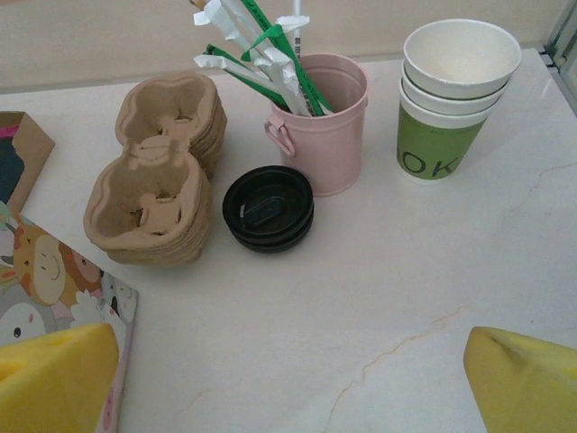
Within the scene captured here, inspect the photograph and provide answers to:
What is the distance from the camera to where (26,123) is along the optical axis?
1.477 ft

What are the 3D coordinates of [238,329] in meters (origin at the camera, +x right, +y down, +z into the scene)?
(-0.044, 0.104, 0.326)

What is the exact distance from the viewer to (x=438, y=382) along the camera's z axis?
28.4cm

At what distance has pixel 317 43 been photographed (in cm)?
54.1

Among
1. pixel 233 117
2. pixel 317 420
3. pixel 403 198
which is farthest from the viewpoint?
pixel 233 117

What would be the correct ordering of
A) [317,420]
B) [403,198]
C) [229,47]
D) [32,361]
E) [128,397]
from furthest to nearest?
[229,47] → [403,198] → [128,397] → [317,420] → [32,361]

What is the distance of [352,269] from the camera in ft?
1.13

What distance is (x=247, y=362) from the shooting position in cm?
31.0

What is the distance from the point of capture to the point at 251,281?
1.148 ft

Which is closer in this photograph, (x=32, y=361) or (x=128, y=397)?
(x=32, y=361)

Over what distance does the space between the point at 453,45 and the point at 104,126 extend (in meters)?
0.45

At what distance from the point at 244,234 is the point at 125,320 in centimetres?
13.3

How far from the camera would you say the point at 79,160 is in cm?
47.4

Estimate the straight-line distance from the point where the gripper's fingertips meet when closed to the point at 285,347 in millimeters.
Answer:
234

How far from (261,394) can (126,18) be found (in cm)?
53.5

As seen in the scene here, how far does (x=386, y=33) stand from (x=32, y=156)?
52.1 centimetres

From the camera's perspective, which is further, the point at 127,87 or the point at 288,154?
the point at 127,87

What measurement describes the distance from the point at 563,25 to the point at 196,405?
659 mm

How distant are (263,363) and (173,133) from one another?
0.889 feet

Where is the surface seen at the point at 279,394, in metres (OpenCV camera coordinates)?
(-0.006, 0.148, 0.292)

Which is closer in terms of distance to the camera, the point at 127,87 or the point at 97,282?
the point at 97,282

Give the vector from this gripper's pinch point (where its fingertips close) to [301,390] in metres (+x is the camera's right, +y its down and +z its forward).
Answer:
(0.011, 0.110, 0.199)

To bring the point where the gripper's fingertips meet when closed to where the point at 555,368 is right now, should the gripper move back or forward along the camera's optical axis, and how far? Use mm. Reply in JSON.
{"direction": "back", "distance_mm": 25}

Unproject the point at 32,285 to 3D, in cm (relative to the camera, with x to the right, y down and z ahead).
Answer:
(-15.6, 4.2, 21.5)

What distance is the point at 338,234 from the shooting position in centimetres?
36.8

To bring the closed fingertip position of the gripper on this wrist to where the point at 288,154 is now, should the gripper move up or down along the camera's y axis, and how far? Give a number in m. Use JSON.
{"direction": "up", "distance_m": 0.093}

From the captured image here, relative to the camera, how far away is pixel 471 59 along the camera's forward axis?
1.009 feet
